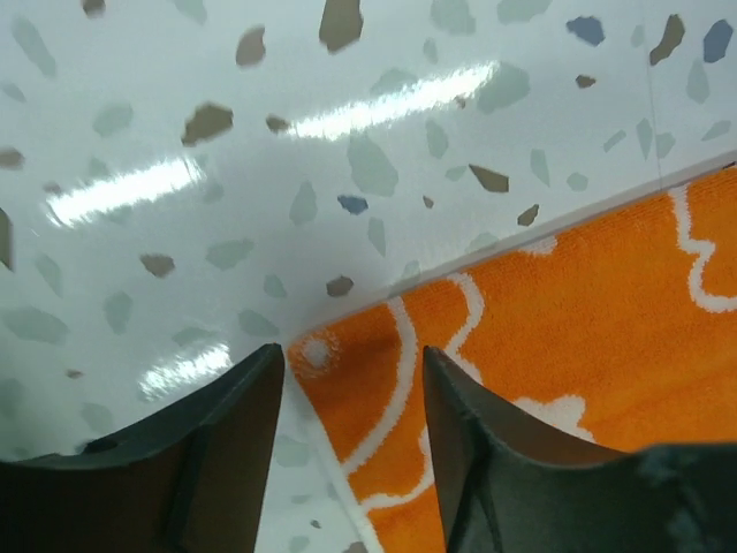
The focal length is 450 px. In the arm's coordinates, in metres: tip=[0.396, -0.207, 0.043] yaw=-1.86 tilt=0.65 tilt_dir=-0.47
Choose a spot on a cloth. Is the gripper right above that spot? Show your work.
Cloth: pixel (600, 327)
Spot straight below the gripper: (344, 328)
Gap right in the picture ≈ 0.107 m
Gap up in the picture ≈ -0.003 m
Picture right, in the arm's axes = (cos(yaw), sin(yaw)) = (cos(-1.86), sin(-1.86)) = (-0.285, -0.958)
Picture up, in the arm's axes = (-sin(yaw), cos(yaw)) = (0.958, -0.285)
Move = gap right · picture right + gap up · picture up = 0.107 · (-0.285, -0.958) + (-0.003) · (0.958, -0.285) = (-0.033, -0.102) m
New position = tip + move = (0.396, -0.207) + (-0.033, -0.102) = (0.363, -0.309) m
Distance to move = √((-0.033)² + (-0.102)²) = 0.107 m
Lined up (within 0.02 m)? 0.107 ≥ 0.02, so no
